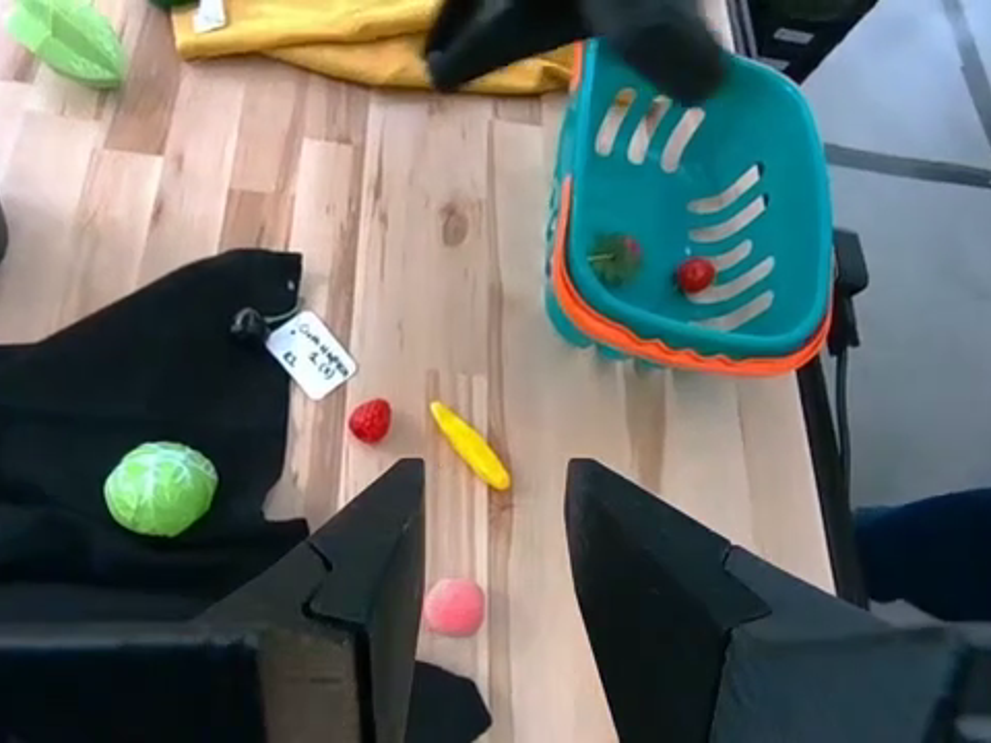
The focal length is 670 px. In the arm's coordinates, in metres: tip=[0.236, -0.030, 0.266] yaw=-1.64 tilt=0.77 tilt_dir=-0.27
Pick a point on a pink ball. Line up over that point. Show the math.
Pink ball: pixel (453, 601)
Where the gripper would land: (372, 610)
Gap right in the picture: about 0.042 m
Gap up in the picture: about 0.004 m
Picture right, in the arm's axes = (cos(yaw), sin(yaw)) = (cos(-1.64), sin(-1.64)) = (-0.069, -0.998)
Picture up, in the arm's axes = (-sin(yaw), cos(yaw)) = (0.998, -0.069)
Move = gap right * picture right + gap up * picture up = 0.042 * (-0.069, -0.998) + 0.004 * (0.998, -0.069) = (0.001, -0.042) m
Target = tip + move = (0.236, -0.030) + (0.001, -0.042) = (0.237, -0.072) m
Length of the move = sqrt(0.001^2 + (-0.042)^2) = 0.042 m
Lined up to begin with (within 0.02 m)? 0.042 >= 0.02, so no
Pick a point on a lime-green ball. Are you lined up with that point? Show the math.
Lime-green ball: pixel (160, 488)
Where the gripper would land: (372, 610)
Gap right in the picture: about -0.110 m
Gap up in the picture: about 0.053 m
Picture right, in the arm's axes = (cos(yaw), sin(yaw)) = (cos(-1.64), sin(-1.64)) = (-0.069, -0.998)
Picture up, in the arm's axes = (-sin(yaw), cos(yaw)) = (0.998, -0.069)
Move = gap right * picture right + gap up * picture up = -0.110 * (-0.069, -0.998) + 0.053 * (0.998, -0.069) = (0.060, 0.106) m
Target = tip + move = (0.236, -0.030) + (0.060, 0.106) = (0.296, 0.076) m
Length of the move = sqrt(0.060^2 + 0.106^2) = 0.122 m
Lined up (within 0.02 m)? 0.122 >= 0.02, so no
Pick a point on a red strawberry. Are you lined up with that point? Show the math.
Red strawberry: pixel (370, 420)
Where the gripper would land: (372, 610)
Gap right in the picture: about -0.007 m
Gap up in the picture: about 0.103 m
Picture right, in the arm's axes = (cos(yaw), sin(yaw)) = (cos(-1.64), sin(-1.64)) = (-0.069, -0.998)
Picture up, in the arm's axes = (-sin(yaw), cos(yaw)) = (0.998, -0.069)
Move = gap right * picture right + gap up * picture up = -0.007 * (-0.069, -0.998) + 0.103 * (0.998, -0.069) = (0.103, 0.000) m
Target = tip + move = (0.236, -0.030) + (0.103, 0.000) = (0.339, -0.030) m
Length of the move = sqrt(0.103^2 + 0.000^2) = 0.103 m
Lined up (within 0.02 m)? 0.103 >= 0.02, so no
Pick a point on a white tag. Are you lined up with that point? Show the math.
White tag: pixel (306, 349)
Where the gripper would land: (372, 610)
Gap right in the picture: about -0.047 m
Gap up in the picture: about 0.151 m
Picture right, in the arm's axes = (cos(yaw), sin(yaw)) = (cos(-1.64), sin(-1.64)) = (-0.069, -0.998)
Picture up, in the arm's axes = (-sin(yaw), cos(yaw)) = (0.998, -0.069)
Move = gap right * picture right + gap up * picture up = -0.047 * (-0.069, -0.998) + 0.151 * (0.998, -0.069) = (0.154, 0.036) m
Target = tip + move = (0.236, -0.030) + (0.154, 0.036) = (0.390, 0.006) m
Length of the move = sqrt(0.154^2 + 0.036^2) = 0.158 m
Lined up (within 0.02 m)? 0.158 >= 0.02, so no
